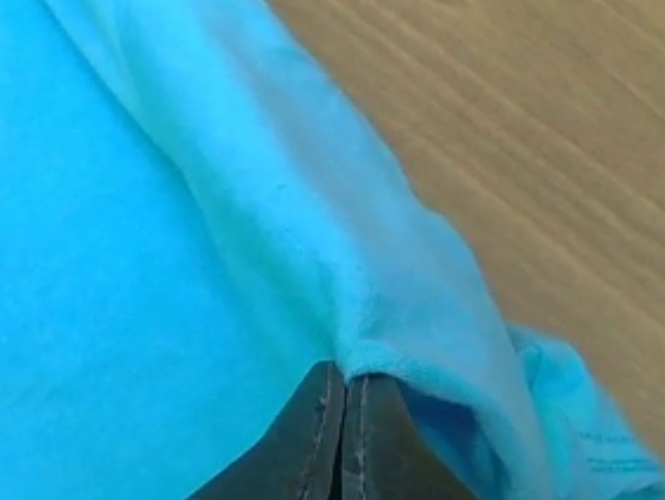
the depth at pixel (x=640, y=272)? From where the picture was taken, pixel (x=640, y=272) is about 277 mm away.
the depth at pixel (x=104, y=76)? From where the picture was taken, pixel (x=104, y=76) is about 290 mm away.
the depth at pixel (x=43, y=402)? From where the picture was taken, pixel (x=43, y=402) is about 265 mm away.
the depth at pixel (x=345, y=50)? From where the picture was taken, pixel (x=345, y=50) is about 300 mm away.
